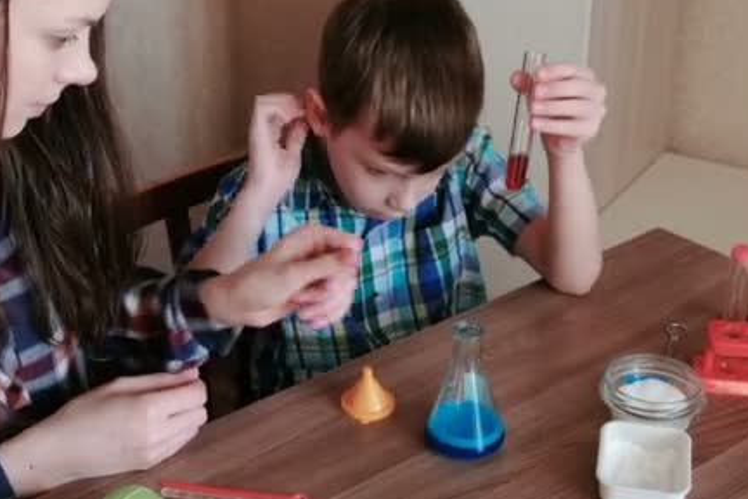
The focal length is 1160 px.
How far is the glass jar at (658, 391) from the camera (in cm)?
103.8
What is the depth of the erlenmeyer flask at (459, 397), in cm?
99.9
